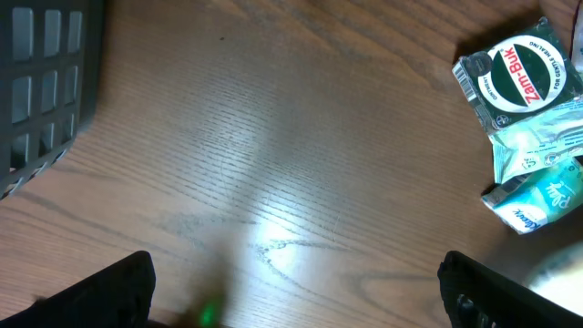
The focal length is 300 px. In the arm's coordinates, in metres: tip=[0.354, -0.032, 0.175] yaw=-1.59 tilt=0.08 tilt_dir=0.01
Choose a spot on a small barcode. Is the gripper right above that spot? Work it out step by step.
Small barcode: pixel (458, 69)
Where the gripper would land: (293, 127)
Offset right in the image ≈ 0.129 m
Offset up in the image ≈ 0.053 m
Image right, in the arm's axes = (cos(yaw), sin(yaw)) = (cos(-1.59), sin(-1.59)) = (-0.019, -1.000)
Image up, in the arm's axes = (-sin(yaw), cos(yaw)) = (1.000, -0.019)
Move = offset right × image right + offset up × image up = 0.129 × (-0.019, -1.000) + 0.053 × (1.000, -0.019) = (0.051, -0.130) m
Goal = tip + move = (0.354, -0.032) + (0.051, -0.130) = (0.405, -0.162) m
Distance to move = √(0.051² + (-0.130)²) = 0.140 m
Lined up (within 0.02 m)? 0.140 ≥ 0.02, so no
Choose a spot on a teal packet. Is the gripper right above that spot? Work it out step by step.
Teal packet: pixel (539, 195)
Where the gripper would land: (293, 127)
Offset right in the image ≈ 0.214 m
Offset up in the image ≈ -0.048 m
Image right, in the arm's axes = (cos(yaw), sin(yaw)) = (cos(-1.59), sin(-1.59)) = (-0.019, -1.000)
Image up, in the arm's axes = (-sin(yaw), cos(yaw)) = (1.000, -0.019)
Move = offset right × image right + offset up × image up = 0.214 × (-0.019, -1.000) + (-0.048) × (1.000, -0.019) = (-0.052, -0.213) m
Goal = tip + move = (0.354, -0.032) + (-0.052, -0.213) = (0.302, -0.245) m
Distance to move = √((-0.052)² + (-0.213)²) = 0.219 m
Lined up (within 0.02 m)? 0.219 ≥ 0.02, so no
